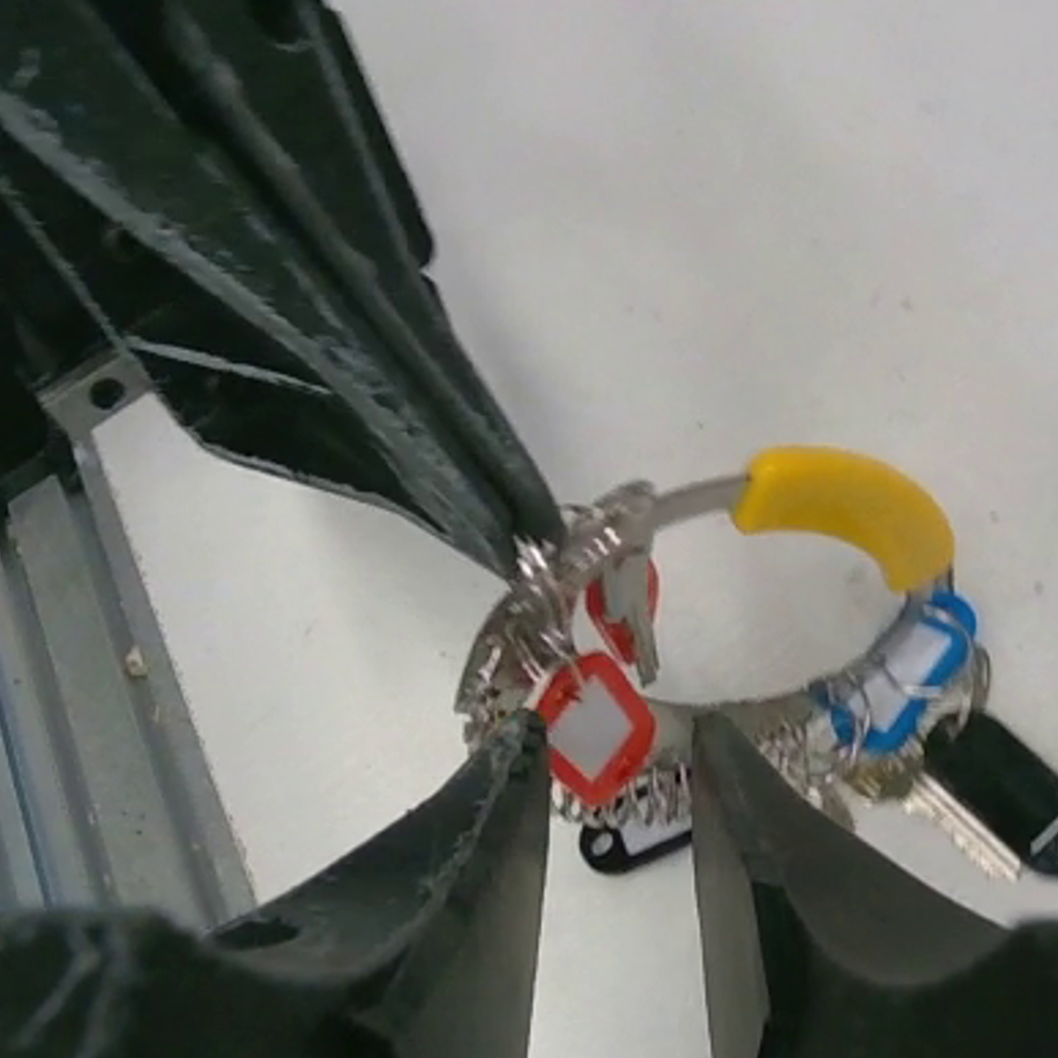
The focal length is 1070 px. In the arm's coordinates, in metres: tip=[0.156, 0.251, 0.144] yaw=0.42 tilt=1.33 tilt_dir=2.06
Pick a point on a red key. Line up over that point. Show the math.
Red key: at (600, 717)
Going straight down, the gripper lands at: (755, 899)
Error right in the image ≈ -0.009 m
Error up in the image ≈ 0.009 m
Image right, in the arm's axes = (cos(yaw), sin(yaw)) = (cos(0.42), sin(0.42)) = (0.913, 0.408)
Image up, in the arm's axes = (-sin(yaw), cos(yaw)) = (-0.408, 0.913)
Move = error right · image right + error up · image up = -0.009 · (0.913, 0.408) + 0.009 · (-0.408, 0.913) = (-0.012, 0.005) m
Goal = tip + move = (0.156, 0.251) + (-0.012, 0.005) = (0.144, 0.256) m
Length of the move = √((-0.012)² + 0.005²) = 0.013 m
Already lined up (within 0.02 m)? 0.013 < 0.02, so yes
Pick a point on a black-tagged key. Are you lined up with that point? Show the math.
Black-tagged key: at (982, 764)
Going straight down, the gripper lands at: (755, 899)
Error right in the image ≈ 0.058 m
Error up in the image ≈ 0.029 m
Image right, in the arm's axes = (cos(yaw), sin(yaw)) = (cos(0.42), sin(0.42)) = (0.913, 0.408)
Image up, in the arm's axes = (-sin(yaw), cos(yaw)) = (-0.408, 0.913)
Move = error right · image right + error up · image up = 0.058 · (0.913, 0.408) + 0.029 · (-0.408, 0.913) = (0.041, 0.050) m
Goal = tip + move = (0.156, 0.251) + (0.041, 0.050) = (0.197, 0.301) m
Length of the move = √(0.041² + 0.050²) = 0.065 m
Lined up (within 0.02 m)? 0.065 ≥ 0.02, so no
